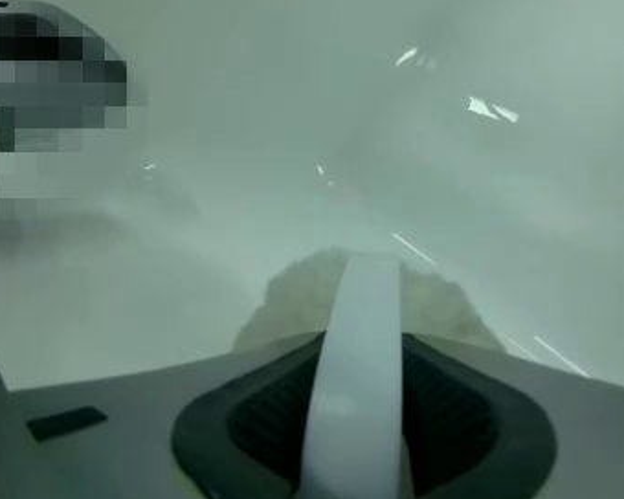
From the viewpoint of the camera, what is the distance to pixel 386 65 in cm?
31.1

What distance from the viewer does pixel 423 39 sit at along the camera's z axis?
29.2cm

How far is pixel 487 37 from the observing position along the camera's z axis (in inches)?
9.72

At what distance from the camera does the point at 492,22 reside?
24.2 centimetres

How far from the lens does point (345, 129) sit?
332 millimetres

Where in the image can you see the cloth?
(430,307)

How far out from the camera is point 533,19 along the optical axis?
20.6cm
